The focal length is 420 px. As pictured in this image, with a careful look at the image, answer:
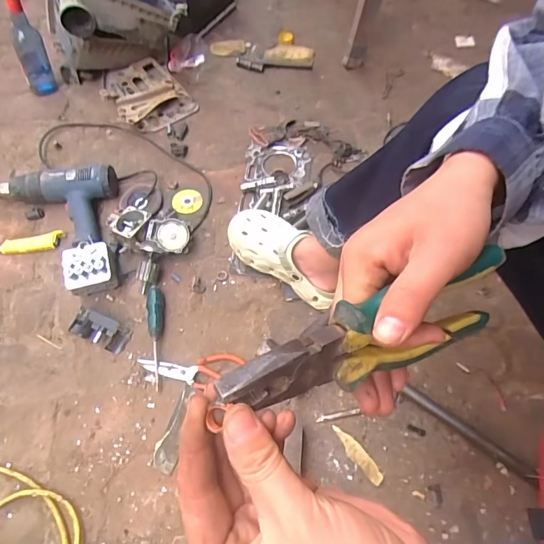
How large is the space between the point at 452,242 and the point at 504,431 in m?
0.622

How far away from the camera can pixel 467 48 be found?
43.91 inches

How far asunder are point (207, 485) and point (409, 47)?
1.187 m

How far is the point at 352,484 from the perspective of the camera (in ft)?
2.138

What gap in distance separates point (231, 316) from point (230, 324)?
1.6 centimetres

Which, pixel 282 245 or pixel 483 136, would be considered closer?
pixel 483 136

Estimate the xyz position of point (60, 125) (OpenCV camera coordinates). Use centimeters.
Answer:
(-47.3, -32.8, 94.0)

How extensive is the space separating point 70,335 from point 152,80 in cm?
60.0

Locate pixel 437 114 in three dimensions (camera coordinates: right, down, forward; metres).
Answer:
(0.160, -0.153, 0.407)

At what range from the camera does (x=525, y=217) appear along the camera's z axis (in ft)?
0.970

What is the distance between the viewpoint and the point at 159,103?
0.946 m

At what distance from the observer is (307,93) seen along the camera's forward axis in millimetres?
993

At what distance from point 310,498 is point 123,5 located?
0.949m

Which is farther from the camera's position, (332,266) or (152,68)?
(152,68)

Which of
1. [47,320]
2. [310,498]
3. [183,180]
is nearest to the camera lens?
[310,498]

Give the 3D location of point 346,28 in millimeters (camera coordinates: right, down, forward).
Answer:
(191, -625, 1079)

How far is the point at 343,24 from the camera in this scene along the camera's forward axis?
3.577ft

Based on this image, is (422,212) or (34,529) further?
(34,529)

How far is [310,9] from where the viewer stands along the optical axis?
1085 mm

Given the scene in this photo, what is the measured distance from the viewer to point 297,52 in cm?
103.8

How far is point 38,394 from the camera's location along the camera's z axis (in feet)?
2.316

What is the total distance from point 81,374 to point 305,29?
3.105ft

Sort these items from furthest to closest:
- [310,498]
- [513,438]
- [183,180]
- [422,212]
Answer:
[183,180]
[513,438]
[422,212]
[310,498]
